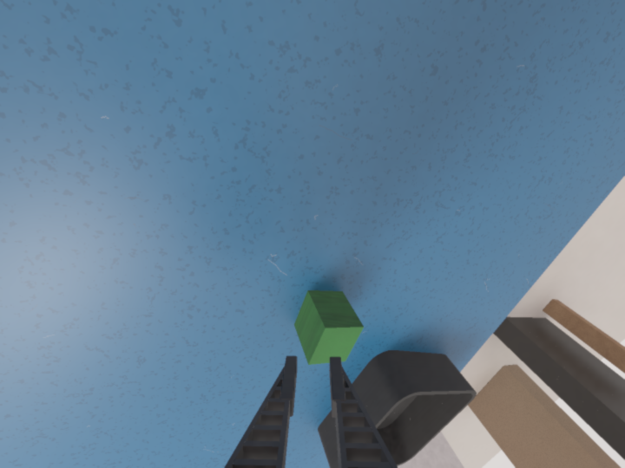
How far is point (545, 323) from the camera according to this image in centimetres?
208.7

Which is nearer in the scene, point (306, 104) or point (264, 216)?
point (306, 104)

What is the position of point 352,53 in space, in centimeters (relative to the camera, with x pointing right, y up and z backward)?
(1.6, 7.2, -11.7)

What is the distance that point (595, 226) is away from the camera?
172.9cm

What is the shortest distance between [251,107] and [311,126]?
0.026 metres

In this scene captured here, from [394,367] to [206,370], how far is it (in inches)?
5.54

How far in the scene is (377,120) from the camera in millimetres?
135

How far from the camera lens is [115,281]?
13.4 cm

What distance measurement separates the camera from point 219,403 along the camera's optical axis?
0.680 ft

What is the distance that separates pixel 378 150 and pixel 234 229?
7.9 cm

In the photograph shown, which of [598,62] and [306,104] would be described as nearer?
[306,104]

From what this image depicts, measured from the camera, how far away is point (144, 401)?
182mm

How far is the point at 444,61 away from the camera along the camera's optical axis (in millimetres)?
131

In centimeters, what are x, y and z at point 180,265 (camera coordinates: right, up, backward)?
(-6.3, -1.5, -14.1)

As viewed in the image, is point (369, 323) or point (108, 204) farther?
point (369, 323)

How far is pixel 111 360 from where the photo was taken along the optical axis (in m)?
0.157

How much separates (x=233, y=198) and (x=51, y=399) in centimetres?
15.0
